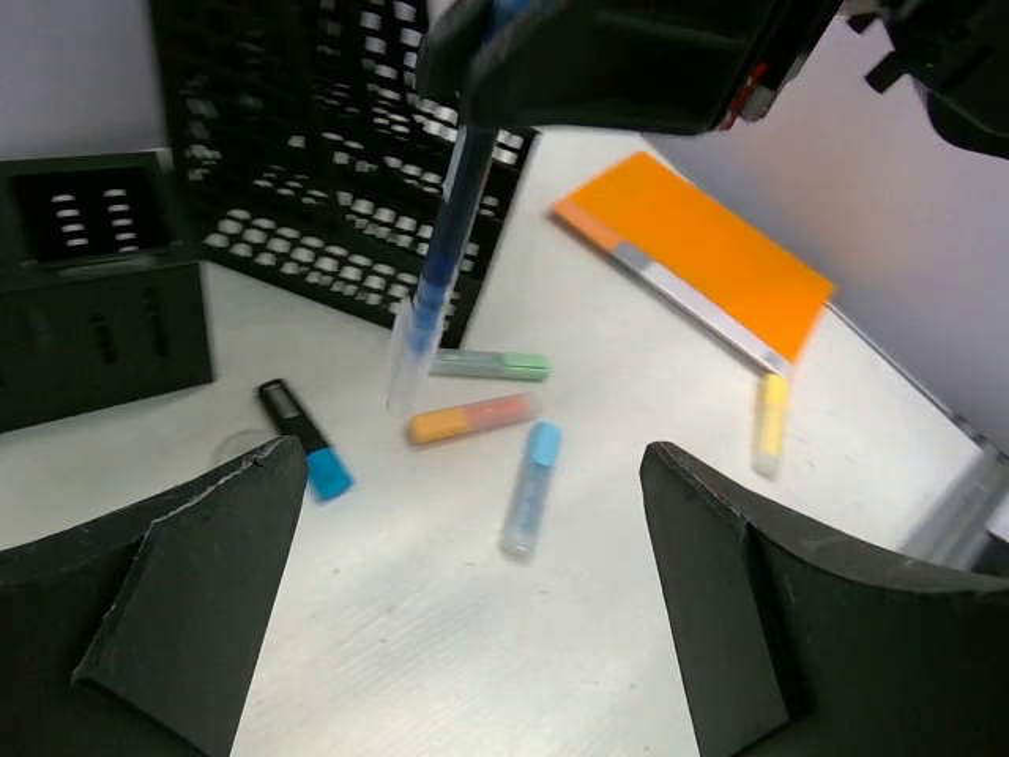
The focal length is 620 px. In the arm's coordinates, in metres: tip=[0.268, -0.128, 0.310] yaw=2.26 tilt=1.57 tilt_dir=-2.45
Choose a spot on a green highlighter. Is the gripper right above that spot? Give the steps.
Green highlighter: at (491, 365)
Going straight down, the gripper lands at: (349, 709)
Offset right in the image ≈ 0.079 m
Offset up in the image ≈ 0.273 m
Image right, in the arm's axes = (cos(yaw), sin(yaw)) = (cos(2.26), sin(2.26)) = (-0.636, 0.772)
Image up, in the arm's axes = (-sin(yaw), cos(yaw)) = (-0.772, -0.636)
Move = offset right · image right + offset up · image up = 0.079 · (-0.636, 0.772) + 0.273 · (-0.772, -0.636) = (-0.261, -0.113) m
New position = tip + move = (0.268, -0.128) + (-0.261, -0.113) = (0.007, -0.241) m
Length of the move = √((-0.261)² + (-0.113)²) = 0.284 m
Lined up (within 0.02 m)? 0.284 ≥ 0.02, so no
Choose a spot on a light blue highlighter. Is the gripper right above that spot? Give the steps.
Light blue highlighter: at (530, 486)
Going straight down, the gripper lands at: (349, 709)
Offset right in the image ≈ 0.113 m
Offset up in the image ≈ 0.162 m
Image right, in the arm's axes = (cos(yaw), sin(yaw)) = (cos(2.26), sin(2.26)) = (-0.636, 0.772)
Image up, in the arm's axes = (-sin(yaw), cos(yaw)) = (-0.772, -0.636)
Move = offset right · image right + offset up · image up = 0.113 · (-0.636, 0.772) + 0.162 · (-0.772, -0.636) = (-0.197, -0.016) m
New position = tip + move = (0.268, -0.128) + (-0.197, -0.016) = (0.071, -0.144) m
Length of the move = √((-0.197)² + (-0.016)²) = 0.198 m
Lined up (within 0.02 m)? 0.198 ≥ 0.02, so no
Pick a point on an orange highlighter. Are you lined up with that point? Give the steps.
Orange highlighter: at (469, 420)
Going straight down, the gripper lands at: (349, 709)
Offset right in the image ≈ 0.061 m
Offset up in the image ≈ 0.210 m
Image right, in the arm's axes = (cos(yaw), sin(yaw)) = (cos(2.26), sin(2.26)) = (-0.636, 0.772)
Image up, in the arm's axes = (-sin(yaw), cos(yaw)) = (-0.772, -0.636)
Move = offset right · image right + offset up · image up = 0.061 · (-0.636, 0.772) + 0.210 · (-0.772, -0.636) = (-0.201, -0.086) m
New position = tip + move = (0.268, -0.128) + (-0.201, -0.086) = (0.067, -0.214) m
Length of the move = √((-0.201)² + (-0.086)²) = 0.219 m
Lined up (within 0.02 m)? 0.219 ≥ 0.02, so no
